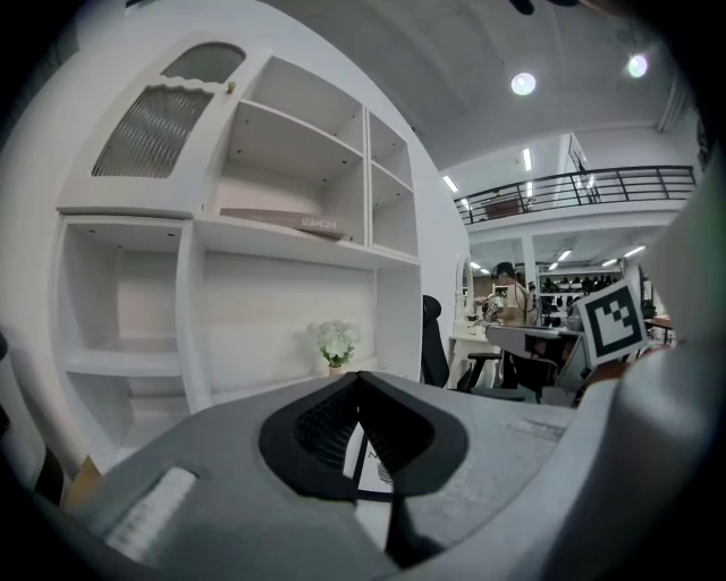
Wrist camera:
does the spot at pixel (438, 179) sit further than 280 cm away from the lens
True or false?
False
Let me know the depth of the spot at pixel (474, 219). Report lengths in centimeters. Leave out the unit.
380.0
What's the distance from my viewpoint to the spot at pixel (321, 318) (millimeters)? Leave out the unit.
646
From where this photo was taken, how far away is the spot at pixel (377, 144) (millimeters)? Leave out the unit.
703
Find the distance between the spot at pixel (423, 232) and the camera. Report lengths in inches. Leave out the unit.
48.8
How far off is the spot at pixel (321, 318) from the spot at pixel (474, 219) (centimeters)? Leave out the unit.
483.6
